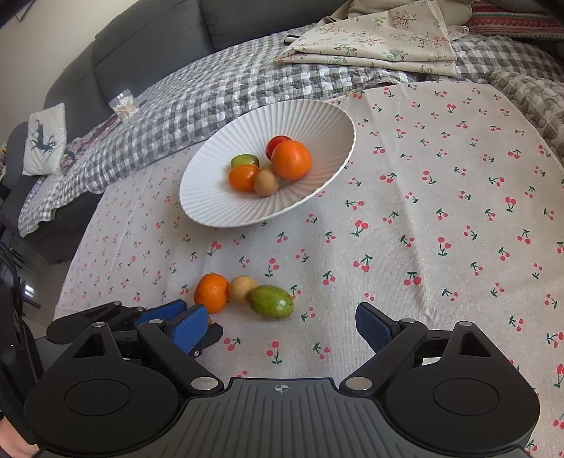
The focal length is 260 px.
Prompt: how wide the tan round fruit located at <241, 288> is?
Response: 1.9 centimeters.

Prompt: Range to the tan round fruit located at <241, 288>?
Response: 21.5 centimeters.

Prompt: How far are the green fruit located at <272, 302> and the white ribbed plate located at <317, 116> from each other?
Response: 22.8 centimeters.

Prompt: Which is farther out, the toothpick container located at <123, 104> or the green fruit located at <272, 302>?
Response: The toothpick container.

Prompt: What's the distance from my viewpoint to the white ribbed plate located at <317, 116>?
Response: 29.5 centimeters.

